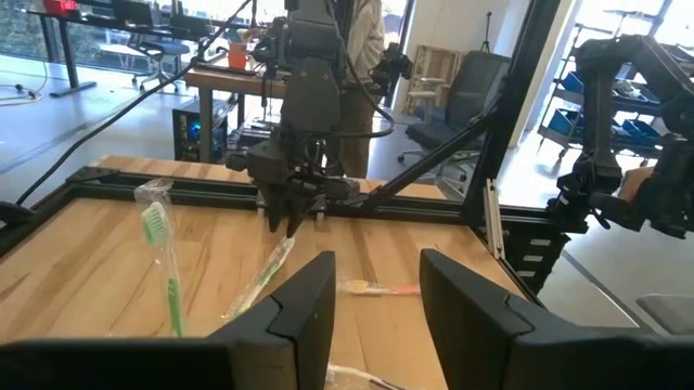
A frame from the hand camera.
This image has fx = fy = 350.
[INFO] end effector lateral offset to the green toothbrush at (155,221) (cm; positive means right): -14.8
[INFO] end effector to the green toothbrush at (155,221) axial (cm): 12.9
